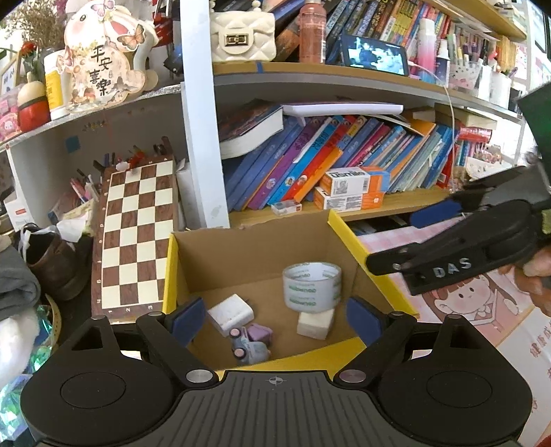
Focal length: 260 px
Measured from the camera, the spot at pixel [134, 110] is 541 millimeters away.
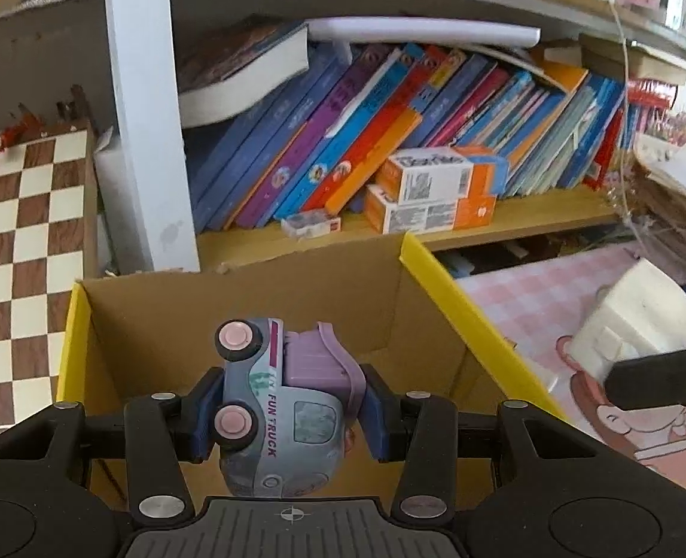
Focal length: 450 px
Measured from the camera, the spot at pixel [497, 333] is 239 millimeters away.
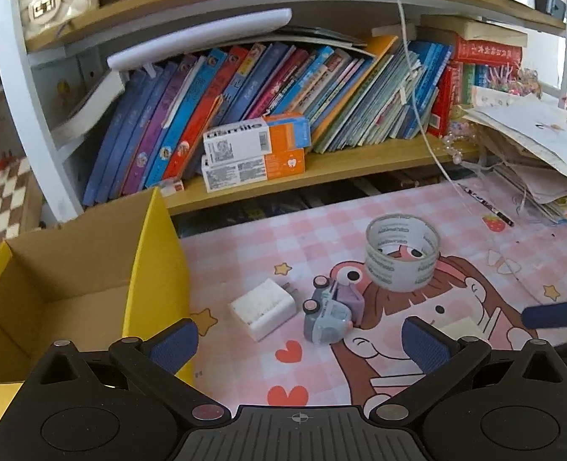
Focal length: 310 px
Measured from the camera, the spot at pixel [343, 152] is 496 millimeters away.
